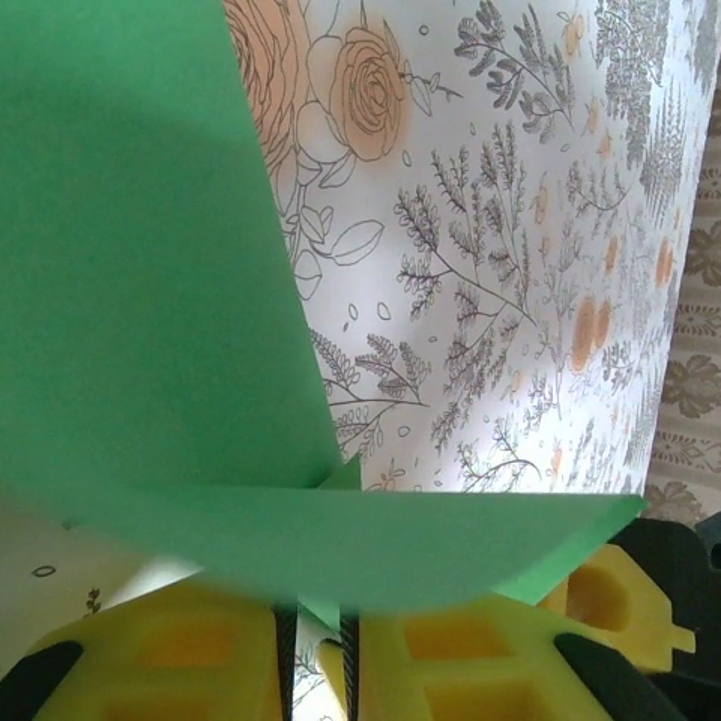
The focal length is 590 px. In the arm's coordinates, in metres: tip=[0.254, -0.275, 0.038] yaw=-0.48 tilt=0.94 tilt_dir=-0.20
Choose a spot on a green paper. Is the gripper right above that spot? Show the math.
Green paper: at (56, 274)
Going straight down, the gripper lands at: (212, 530)
Gap right in the picture ≈ -0.027 m
Gap up in the picture ≈ 0.049 m
Picture right, in the arm's axes = (cos(yaw), sin(yaw)) = (cos(-0.48), sin(-0.48)) = (0.887, -0.462)
Picture up, in the arm's axes = (-sin(yaw), cos(yaw)) = (0.462, 0.887)
Move = gap right × picture right + gap up × picture up = -0.027 × (0.887, -0.462) + 0.049 × (0.462, 0.887) = (-0.001, 0.056) m
New position = tip + move = (0.254, -0.275) + (-0.001, 0.056) = (0.253, -0.219) m
Length of the move = √((-0.001)² + 0.056²) = 0.056 m
Lined up (within 0.02 m)? 0.056 ≥ 0.02, so no
